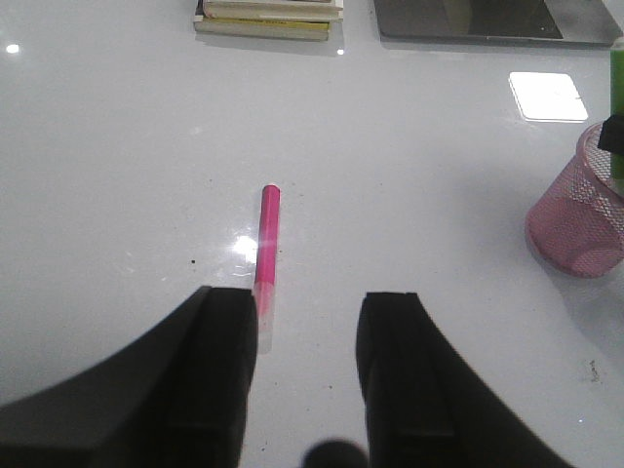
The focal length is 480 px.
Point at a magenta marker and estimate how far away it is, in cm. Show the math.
Pixel: (269, 214)
Endpoints: (260, 352), (270, 184)
Apparent span = √((270 - 260)² + (352 - 184)²) = 168 px
Actual span ≈ 14.0 cm
Distance = focal length × actual span / apparent span = 480 × 14.0 / 168 = 40.0 cm
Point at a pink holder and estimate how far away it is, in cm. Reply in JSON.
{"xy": [575, 224], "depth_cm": 36.0}
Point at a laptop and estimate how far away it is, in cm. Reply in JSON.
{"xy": [540, 21], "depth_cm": 59.0}
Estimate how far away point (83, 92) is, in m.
0.48
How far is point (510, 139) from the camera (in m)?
0.48
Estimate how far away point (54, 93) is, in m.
0.47
